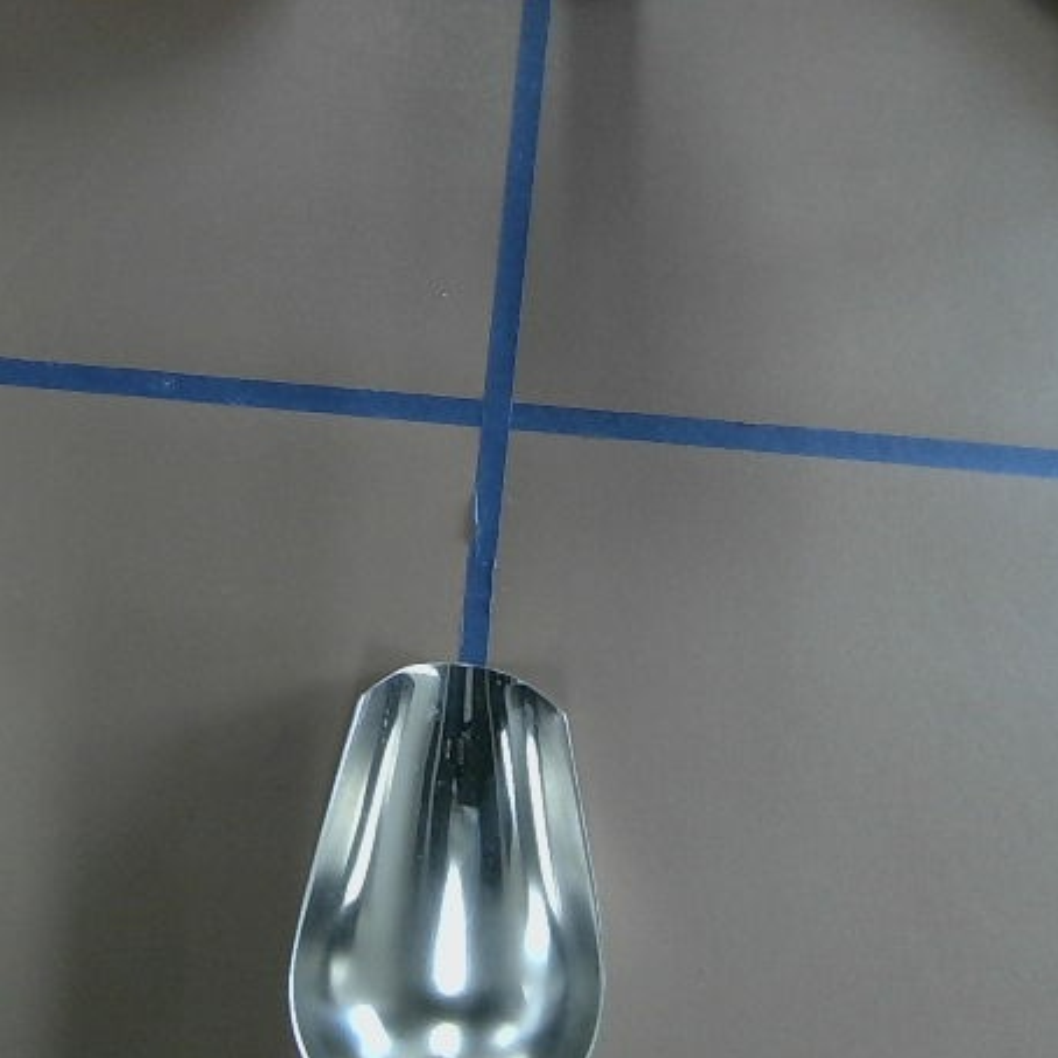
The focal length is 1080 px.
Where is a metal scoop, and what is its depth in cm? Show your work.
Position in the image: (446, 975)
Edges: (306, 890), (593, 890)
Span in pixels = 593 − 306 = 287 px
True span ≈ 9.5 cm
Depth = focal length × true span ÷ span in pixels = 1080 × 9.5 ÷ 287 = 35.7 cm
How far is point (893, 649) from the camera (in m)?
0.377
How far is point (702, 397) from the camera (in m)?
0.383
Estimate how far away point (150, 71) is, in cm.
39.5
